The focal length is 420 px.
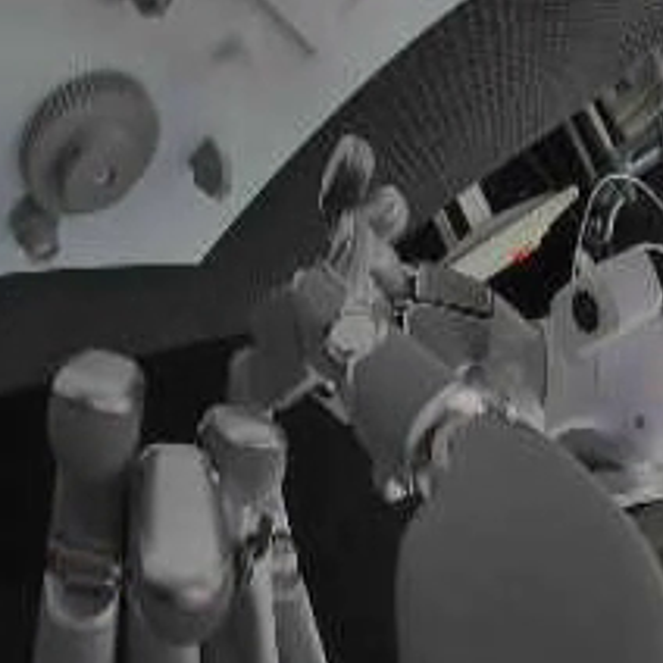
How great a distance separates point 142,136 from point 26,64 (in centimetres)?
5.7

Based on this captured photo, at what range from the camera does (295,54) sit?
0.209 meters

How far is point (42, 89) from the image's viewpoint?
0.132m

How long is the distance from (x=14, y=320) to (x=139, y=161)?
13.2 cm

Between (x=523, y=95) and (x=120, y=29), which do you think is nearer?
(x=120, y=29)

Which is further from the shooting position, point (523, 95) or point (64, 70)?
point (523, 95)

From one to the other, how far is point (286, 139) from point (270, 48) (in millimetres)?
77

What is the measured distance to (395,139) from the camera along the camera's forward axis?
365mm

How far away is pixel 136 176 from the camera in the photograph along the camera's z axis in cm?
18.2

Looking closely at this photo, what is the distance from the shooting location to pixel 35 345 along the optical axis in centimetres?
26.4

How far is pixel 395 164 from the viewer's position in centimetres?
41.0

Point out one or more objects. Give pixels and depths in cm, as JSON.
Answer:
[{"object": "grey gear", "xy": [73, 136], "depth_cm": 14.5}]

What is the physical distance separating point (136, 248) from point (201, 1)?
0.148 m

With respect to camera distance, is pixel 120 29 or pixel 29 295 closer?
pixel 120 29

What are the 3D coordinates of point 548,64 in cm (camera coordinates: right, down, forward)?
(20.9, -22.2, 36.9)

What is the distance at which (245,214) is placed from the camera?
1.074 feet

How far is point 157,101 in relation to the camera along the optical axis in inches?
7.06

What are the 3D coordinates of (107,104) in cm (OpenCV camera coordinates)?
(-8.5, -7.5, 14.8)
